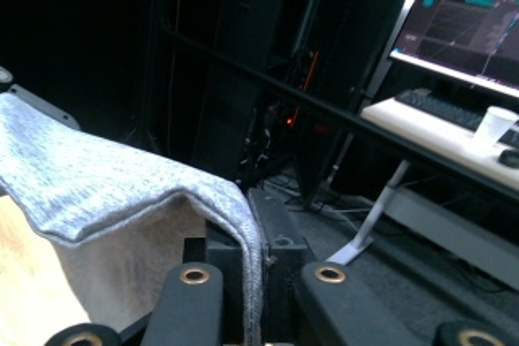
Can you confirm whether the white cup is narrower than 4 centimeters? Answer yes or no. no
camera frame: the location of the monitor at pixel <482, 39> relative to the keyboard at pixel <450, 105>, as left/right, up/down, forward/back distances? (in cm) right: 5.1, up: 19.0, back: 7.4
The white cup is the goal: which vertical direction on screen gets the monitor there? down
